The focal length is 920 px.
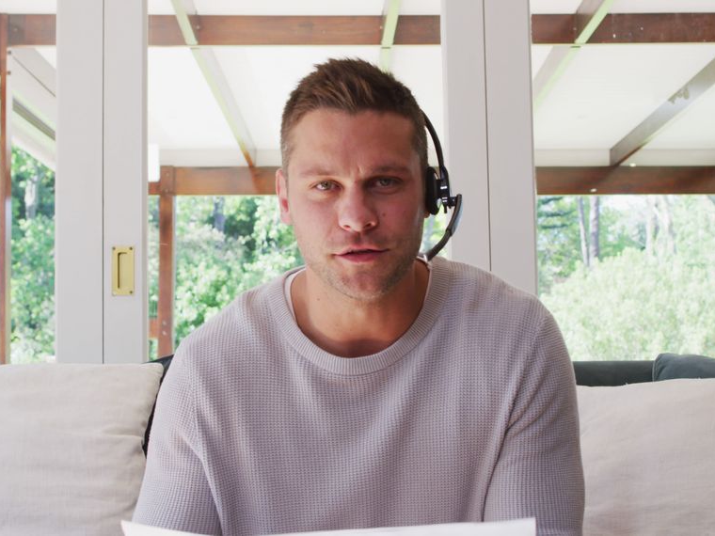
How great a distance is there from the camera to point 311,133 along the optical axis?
1.40m

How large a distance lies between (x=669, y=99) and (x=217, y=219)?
53.6 inches

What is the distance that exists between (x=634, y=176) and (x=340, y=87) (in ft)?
4.94

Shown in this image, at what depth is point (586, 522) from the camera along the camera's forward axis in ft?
5.49

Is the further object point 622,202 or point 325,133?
point 622,202

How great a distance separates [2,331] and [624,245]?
1792mm

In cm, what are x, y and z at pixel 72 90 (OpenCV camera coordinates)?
(-80, -50, 260)

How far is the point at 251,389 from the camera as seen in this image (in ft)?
4.62

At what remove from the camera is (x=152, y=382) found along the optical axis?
210 centimetres

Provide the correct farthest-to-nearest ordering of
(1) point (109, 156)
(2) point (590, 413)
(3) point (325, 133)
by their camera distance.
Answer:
(1) point (109, 156), (2) point (590, 413), (3) point (325, 133)

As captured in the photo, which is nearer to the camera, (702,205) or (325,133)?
(325,133)

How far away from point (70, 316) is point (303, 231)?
54.4 inches

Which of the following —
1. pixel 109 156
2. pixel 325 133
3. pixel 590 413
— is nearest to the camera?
pixel 325 133

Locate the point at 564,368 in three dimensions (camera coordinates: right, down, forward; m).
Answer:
(0.32, 0.16, 1.42)

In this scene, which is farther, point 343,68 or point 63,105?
point 63,105

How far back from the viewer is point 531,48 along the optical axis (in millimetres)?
2610

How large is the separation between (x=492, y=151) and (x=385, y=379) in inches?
51.3

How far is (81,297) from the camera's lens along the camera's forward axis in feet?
8.39

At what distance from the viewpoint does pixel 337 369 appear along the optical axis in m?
1.39

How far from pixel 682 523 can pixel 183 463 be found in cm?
88

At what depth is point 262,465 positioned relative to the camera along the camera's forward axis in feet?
4.51

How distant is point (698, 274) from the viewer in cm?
261

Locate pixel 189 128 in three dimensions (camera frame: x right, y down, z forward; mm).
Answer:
(-485, -404, 2673)
